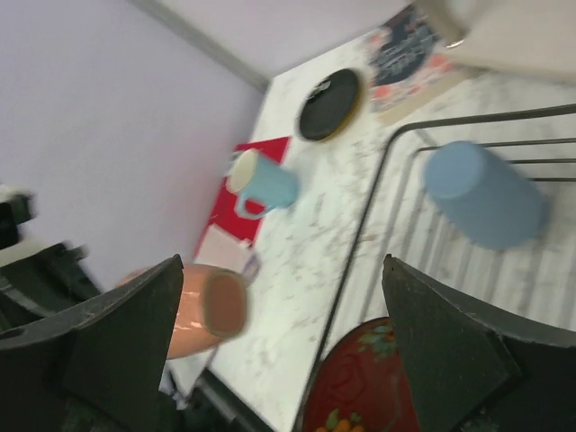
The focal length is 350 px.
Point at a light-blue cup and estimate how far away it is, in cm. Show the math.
Pixel: (499, 207)
Endpoints: (459, 227), (509, 164)
Apparent span = √((509 - 459)² + (227 - 164)²) = 80 px
True span ≈ 6.5 cm
Depth = focal length × true span / apparent span = 350 × 6.5 / 80 = 28.4 cm
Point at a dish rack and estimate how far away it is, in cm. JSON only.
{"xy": [528, 279], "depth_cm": 32.6}
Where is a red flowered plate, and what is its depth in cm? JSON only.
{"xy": [361, 389], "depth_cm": 31.3}
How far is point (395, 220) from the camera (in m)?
0.467
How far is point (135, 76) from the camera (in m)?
0.788
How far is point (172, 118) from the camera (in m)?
0.843
